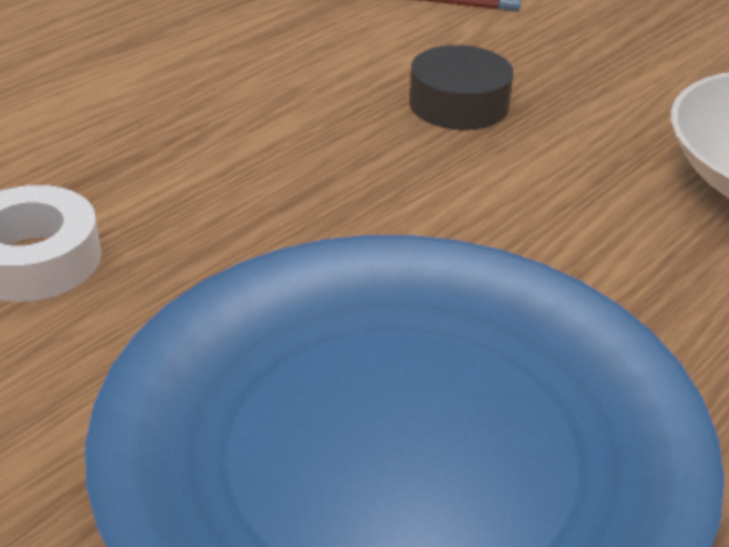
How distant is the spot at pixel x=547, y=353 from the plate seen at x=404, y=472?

8.3 centimetres.

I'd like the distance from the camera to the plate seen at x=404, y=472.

36.9 centimetres.

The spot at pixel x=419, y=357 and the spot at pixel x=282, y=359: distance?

5.4 centimetres.

